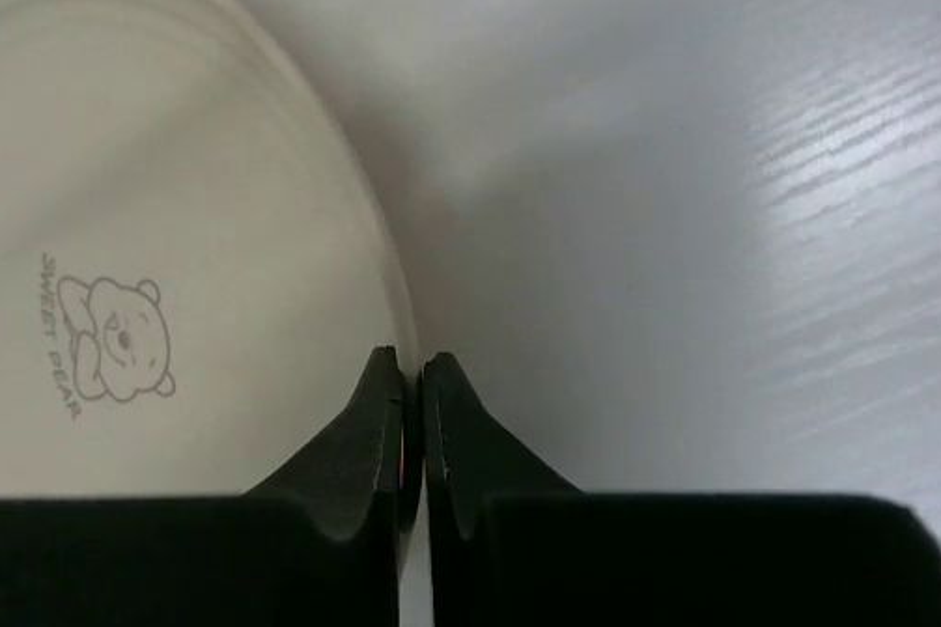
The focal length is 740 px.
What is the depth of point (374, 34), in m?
0.17
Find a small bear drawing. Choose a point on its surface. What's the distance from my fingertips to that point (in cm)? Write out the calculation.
Where the fingertips would meet: pixel (414, 366), depth ≈ 14.9 cm
Small bear drawing: pixel (118, 333), depth ≈ 18.7 cm
Forward = object depth − fingertip depth = 18.7 − 14.9 = 3.8 cm
Right of the fingertips ≈ -7.6 cm
Down from the fingertips ≈ -0.3 cm
Straight-line distance = √(forward² + right² + down²) = √(3.8² + (-7.6)² + (-0.3)²) = 8.5 cm
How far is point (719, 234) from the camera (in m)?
0.15
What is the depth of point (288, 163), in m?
0.16
